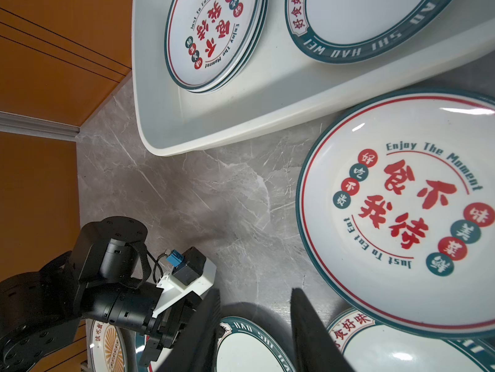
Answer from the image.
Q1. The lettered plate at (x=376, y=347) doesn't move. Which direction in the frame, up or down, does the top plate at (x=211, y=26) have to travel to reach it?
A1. down

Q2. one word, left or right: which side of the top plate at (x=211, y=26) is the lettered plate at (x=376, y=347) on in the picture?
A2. right

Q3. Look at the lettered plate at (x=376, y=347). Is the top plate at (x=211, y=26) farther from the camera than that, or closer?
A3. farther

